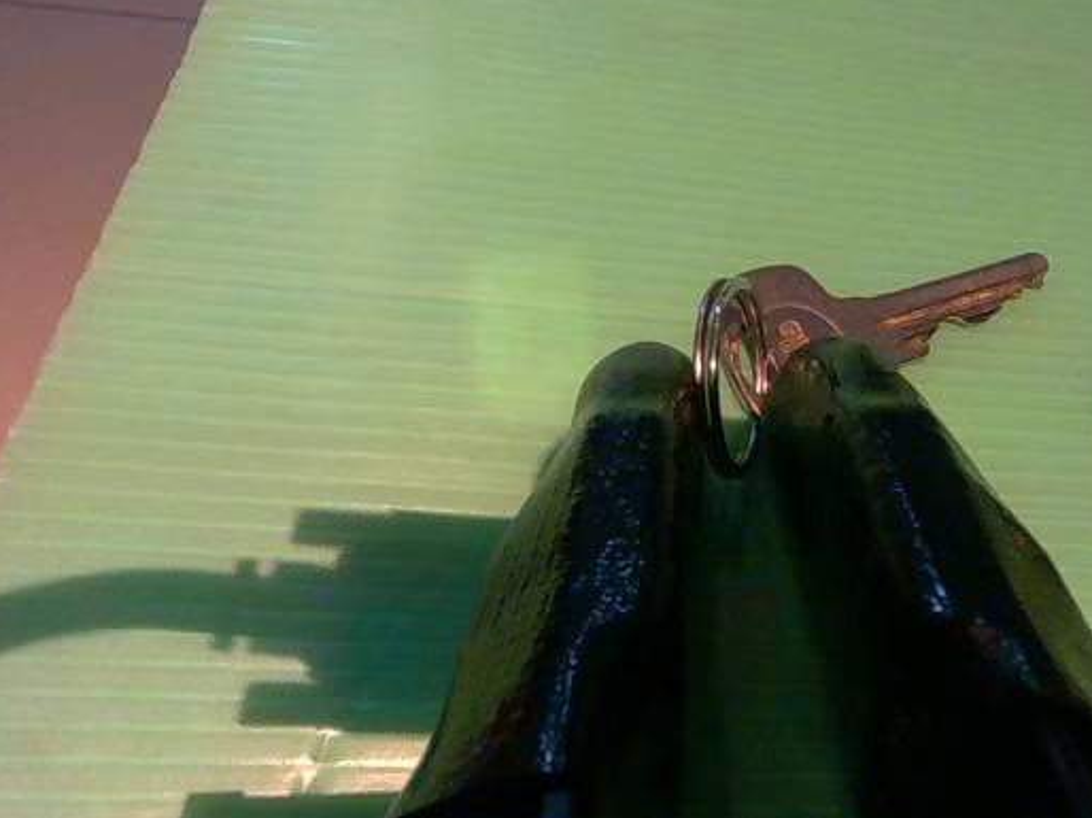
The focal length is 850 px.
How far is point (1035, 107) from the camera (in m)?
0.135
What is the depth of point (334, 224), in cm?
11.0
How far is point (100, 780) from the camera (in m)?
0.079
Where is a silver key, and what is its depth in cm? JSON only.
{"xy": [897, 321], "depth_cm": 11.4}
